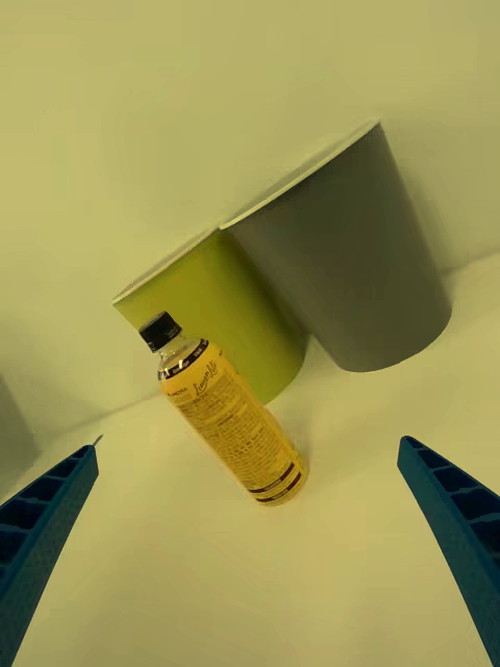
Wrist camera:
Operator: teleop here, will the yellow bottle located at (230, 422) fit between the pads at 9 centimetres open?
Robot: yes
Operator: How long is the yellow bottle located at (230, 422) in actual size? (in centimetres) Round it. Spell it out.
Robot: twenty-one centimetres
